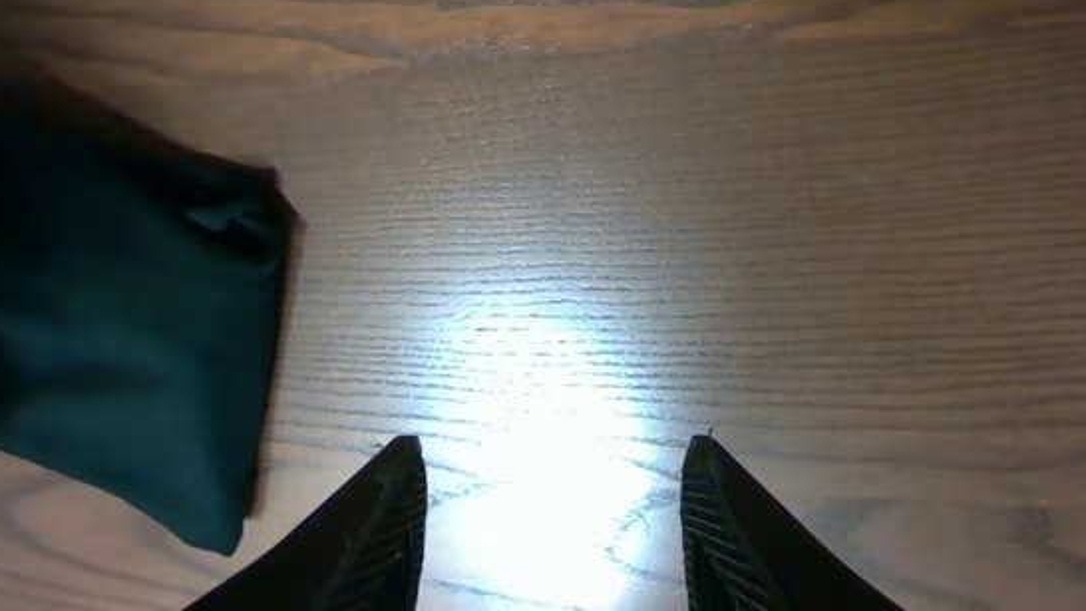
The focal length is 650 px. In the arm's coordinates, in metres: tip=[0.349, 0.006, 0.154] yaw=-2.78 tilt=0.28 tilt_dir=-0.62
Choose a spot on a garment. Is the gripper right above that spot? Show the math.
Garment: at (86, 311)
Where the gripper would land: (622, 257)
Error right in the image ~ -0.228 m
Error up in the image ~ -0.028 m
Image right, in the arm's axes = (cos(yaw), sin(yaw)) = (cos(-2.78), sin(-2.78)) = (-0.935, -0.354)
Image up, in the arm's axes = (-sin(yaw), cos(yaw)) = (0.354, -0.935)
Move = error right * image right + error up * image up = -0.228 * (-0.935, -0.354) + (-0.028) * (0.354, -0.935) = (0.203, 0.107) m
New position = tip + move = (0.349, 0.006) + (0.203, 0.107) = (0.552, 0.113) m
Distance to move = sqrt(0.203**2 + 0.107**2) = 0.229 m
Lined up (within 0.02 m)? 0.229 >= 0.02, so no
